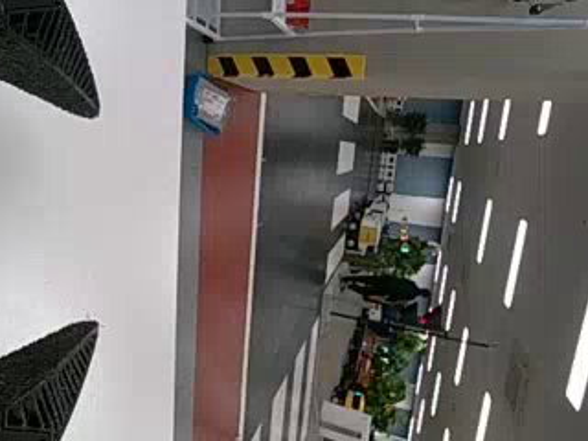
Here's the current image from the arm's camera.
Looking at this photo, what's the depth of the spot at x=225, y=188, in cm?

Around 252 cm

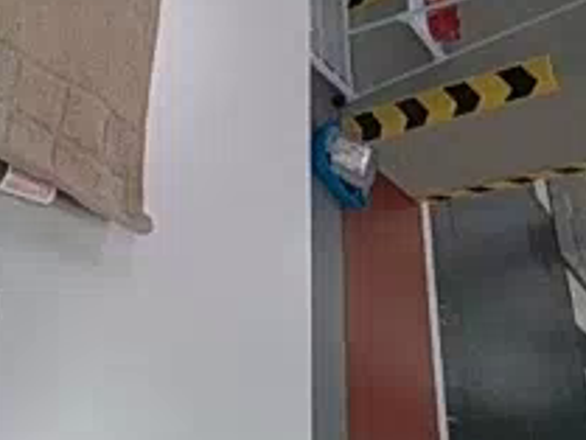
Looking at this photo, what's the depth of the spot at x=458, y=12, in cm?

Around 239 cm

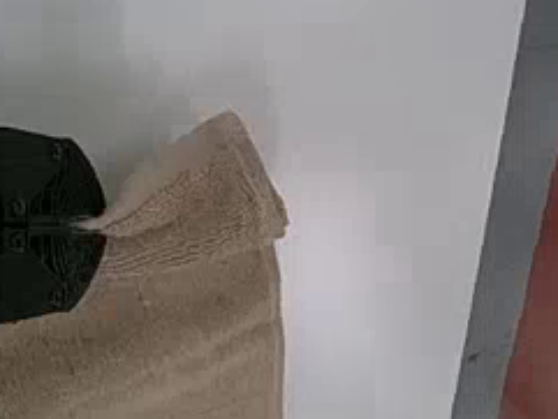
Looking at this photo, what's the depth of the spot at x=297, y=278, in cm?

Around 32 cm

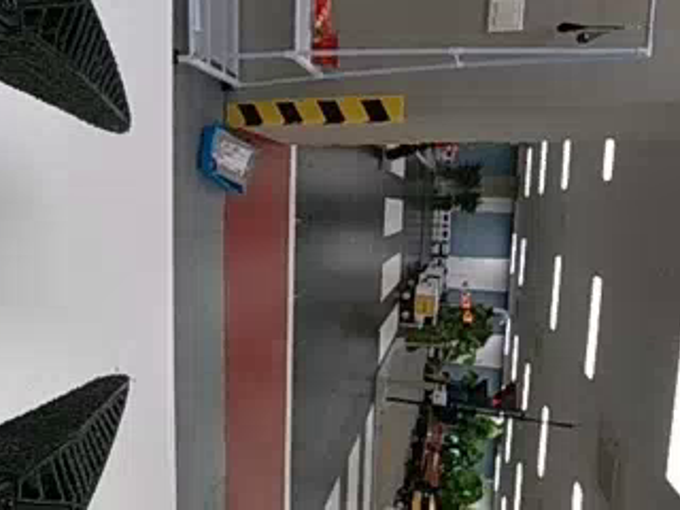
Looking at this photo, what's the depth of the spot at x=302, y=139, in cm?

Around 250 cm

